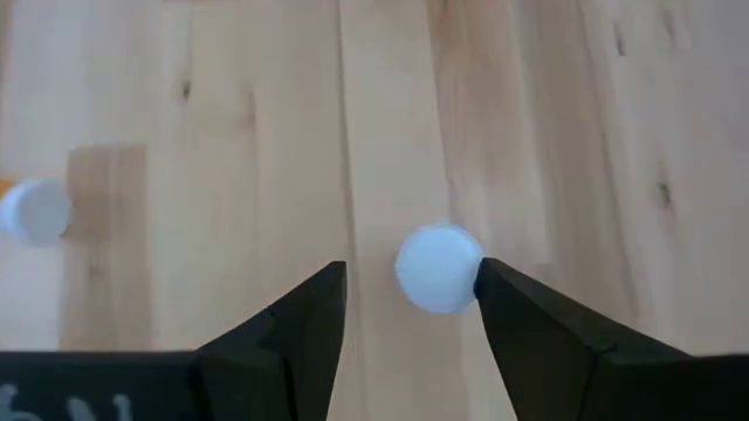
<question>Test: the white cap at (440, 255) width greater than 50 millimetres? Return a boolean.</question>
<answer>false</answer>
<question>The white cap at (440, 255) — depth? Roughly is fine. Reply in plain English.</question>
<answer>Roughly 107 millimetres.</answer>
